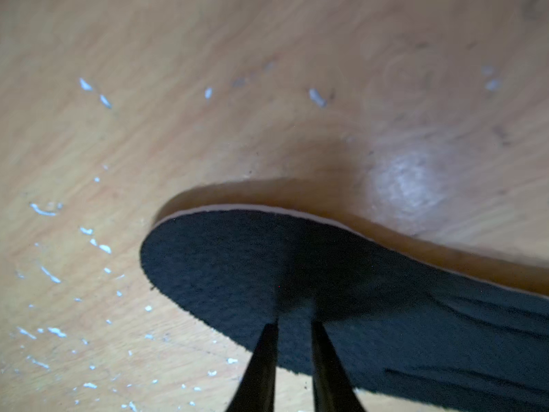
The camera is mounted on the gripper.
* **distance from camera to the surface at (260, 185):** 8.4 centimetres
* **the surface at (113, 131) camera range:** 8.7 centimetres
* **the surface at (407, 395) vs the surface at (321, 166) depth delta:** 3.3 centimetres
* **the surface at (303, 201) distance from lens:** 8.3 centimetres
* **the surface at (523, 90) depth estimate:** 5.8 centimetres
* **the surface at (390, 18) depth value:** 5.9 centimetres
